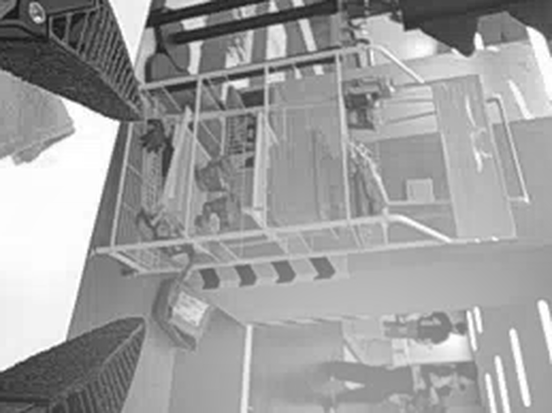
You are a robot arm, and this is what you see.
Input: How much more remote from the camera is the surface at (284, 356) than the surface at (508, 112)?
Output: 151 cm
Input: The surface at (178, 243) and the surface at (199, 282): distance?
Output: 82 cm
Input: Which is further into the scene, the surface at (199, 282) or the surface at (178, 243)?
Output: the surface at (199, 282)
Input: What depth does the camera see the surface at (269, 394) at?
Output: 334 cm
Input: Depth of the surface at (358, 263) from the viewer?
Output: 212 cm
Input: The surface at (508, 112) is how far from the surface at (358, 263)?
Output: 111 cm
